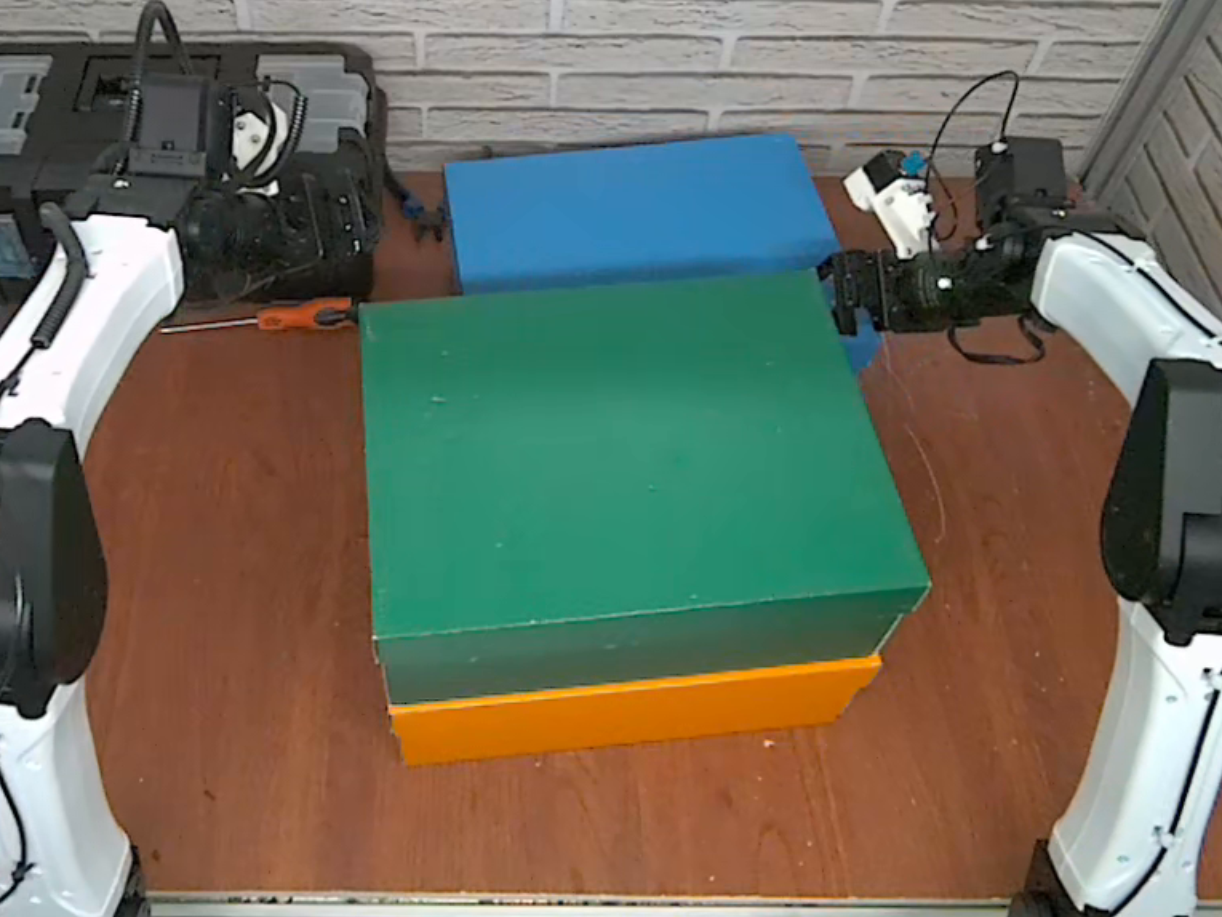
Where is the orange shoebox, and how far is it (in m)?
(731, 701), 0.782 m
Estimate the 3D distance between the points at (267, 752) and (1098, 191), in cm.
101.3
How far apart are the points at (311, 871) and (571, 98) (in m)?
0.748
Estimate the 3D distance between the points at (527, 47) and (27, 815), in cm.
80.7
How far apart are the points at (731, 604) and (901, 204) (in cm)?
40.3
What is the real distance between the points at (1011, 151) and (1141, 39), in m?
0.421
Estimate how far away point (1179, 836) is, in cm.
62.7
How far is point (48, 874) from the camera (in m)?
0.611
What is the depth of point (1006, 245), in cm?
78.0
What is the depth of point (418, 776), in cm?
84.8
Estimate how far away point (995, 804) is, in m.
0.840
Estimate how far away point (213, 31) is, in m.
1.133
